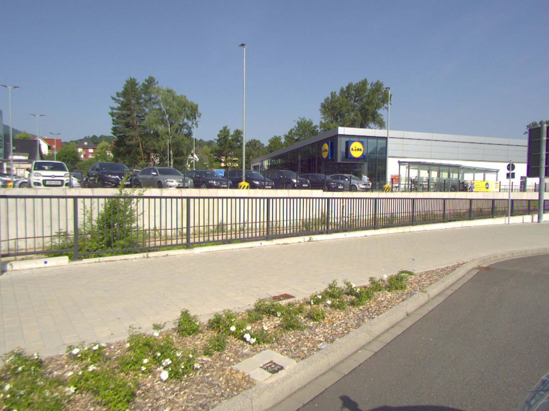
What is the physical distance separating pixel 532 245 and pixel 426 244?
3.48 metres

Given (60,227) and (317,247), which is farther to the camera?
(60,227)

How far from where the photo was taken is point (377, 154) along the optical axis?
42.1 m

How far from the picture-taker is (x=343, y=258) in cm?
834

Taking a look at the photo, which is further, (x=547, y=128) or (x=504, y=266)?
(x=547, y=128)

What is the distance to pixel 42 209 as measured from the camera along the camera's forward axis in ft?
45.4

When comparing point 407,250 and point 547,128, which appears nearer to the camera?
point 407,250

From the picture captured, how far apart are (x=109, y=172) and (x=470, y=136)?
4481cm

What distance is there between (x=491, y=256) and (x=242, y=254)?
21.0 feet

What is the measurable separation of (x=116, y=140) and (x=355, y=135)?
5764cm

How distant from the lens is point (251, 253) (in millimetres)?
8579

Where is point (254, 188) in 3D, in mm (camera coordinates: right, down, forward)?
(-1218, -1023, 21857)

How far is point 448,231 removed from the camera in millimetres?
14458

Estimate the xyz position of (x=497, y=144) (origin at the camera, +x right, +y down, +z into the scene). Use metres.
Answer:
(29.06, -7.69, 47.75)

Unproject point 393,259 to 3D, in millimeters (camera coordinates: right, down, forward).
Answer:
(2731, 1199, 8398)

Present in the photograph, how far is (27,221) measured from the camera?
13.5 m

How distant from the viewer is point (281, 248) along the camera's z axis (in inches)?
369

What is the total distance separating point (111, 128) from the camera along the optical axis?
2975 inches

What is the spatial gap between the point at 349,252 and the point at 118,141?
7976cm

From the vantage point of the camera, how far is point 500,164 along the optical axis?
48262 millimetres

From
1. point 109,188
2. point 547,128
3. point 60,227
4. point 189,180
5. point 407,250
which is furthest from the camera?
point 547,128

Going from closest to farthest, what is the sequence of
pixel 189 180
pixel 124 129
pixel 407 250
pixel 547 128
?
pixel 407 250 < pixel 189 180 < pixel 547 128 < pixel 124 129

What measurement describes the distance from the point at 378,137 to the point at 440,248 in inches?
1330
